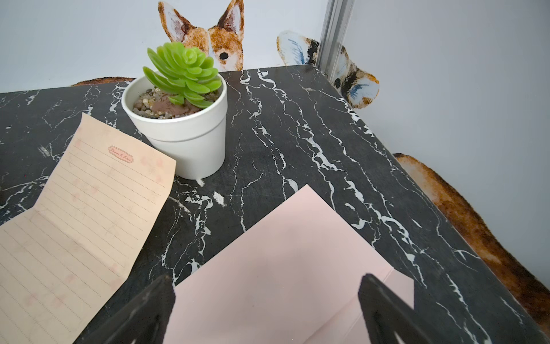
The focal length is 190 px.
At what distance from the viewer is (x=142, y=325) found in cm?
7.7

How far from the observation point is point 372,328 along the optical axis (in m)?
0.08

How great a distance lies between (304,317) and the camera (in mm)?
151

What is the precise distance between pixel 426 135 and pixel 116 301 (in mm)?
397

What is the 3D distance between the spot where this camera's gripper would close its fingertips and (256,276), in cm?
7.8

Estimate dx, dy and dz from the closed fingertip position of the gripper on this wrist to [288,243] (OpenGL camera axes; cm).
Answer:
(2.0, -1.1, -8.9)

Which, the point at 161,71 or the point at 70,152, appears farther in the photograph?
the point at 70,152

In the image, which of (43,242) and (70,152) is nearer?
(43,242)

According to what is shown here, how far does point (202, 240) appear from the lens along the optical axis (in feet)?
0.60

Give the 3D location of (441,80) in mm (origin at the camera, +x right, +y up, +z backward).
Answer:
(226, 112, -248)

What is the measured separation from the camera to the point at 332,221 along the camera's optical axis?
199mm

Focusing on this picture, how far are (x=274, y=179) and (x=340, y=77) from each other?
1.080 feet

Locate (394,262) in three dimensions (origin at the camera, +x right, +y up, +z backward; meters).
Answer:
(0.118, -0.076, -0.178)

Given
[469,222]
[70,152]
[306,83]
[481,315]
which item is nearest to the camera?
[481,315]

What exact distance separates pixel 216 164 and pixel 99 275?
13.7cm

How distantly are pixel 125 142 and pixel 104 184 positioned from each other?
1.63 inches

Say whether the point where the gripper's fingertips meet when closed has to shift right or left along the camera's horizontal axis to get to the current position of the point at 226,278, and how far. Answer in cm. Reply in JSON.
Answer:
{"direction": "left", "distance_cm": 3.5}

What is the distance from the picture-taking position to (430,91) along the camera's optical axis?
0.26 metres

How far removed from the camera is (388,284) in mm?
167

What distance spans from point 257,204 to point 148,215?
101 millimetres

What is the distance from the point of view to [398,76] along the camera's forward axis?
302 mm

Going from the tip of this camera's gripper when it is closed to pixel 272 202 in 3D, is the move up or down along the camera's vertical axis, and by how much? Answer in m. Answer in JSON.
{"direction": "up", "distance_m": 0.022}

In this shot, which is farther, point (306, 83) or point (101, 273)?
point (306, 83)

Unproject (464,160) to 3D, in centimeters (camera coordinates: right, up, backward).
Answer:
(24.4, 1.6, -23.7)

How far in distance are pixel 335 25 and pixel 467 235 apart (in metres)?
0.40

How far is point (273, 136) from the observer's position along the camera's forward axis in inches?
10.79

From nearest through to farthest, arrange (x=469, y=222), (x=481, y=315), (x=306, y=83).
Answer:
(x=481, y=315)
(x=469, y=222)
(x=306, y=83)
